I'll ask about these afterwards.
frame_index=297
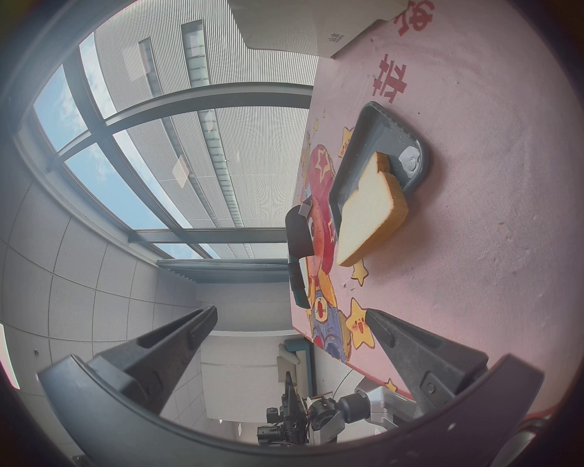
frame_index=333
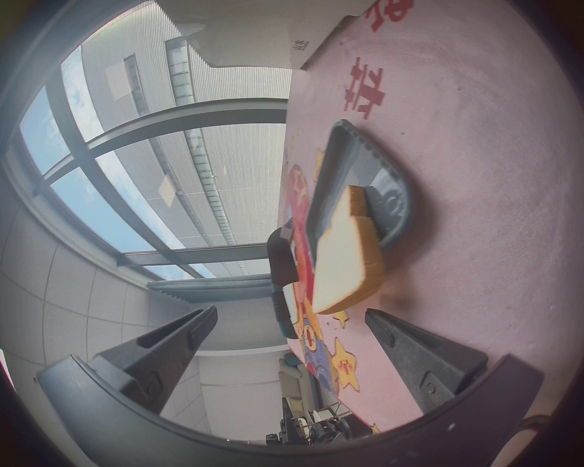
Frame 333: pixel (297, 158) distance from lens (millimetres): 308
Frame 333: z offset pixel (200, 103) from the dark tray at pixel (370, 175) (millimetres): 438
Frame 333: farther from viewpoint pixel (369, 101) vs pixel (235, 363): pixel (235, 363)
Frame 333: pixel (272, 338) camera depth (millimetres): 3223
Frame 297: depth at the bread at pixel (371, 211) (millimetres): 113
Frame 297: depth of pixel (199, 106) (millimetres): 528
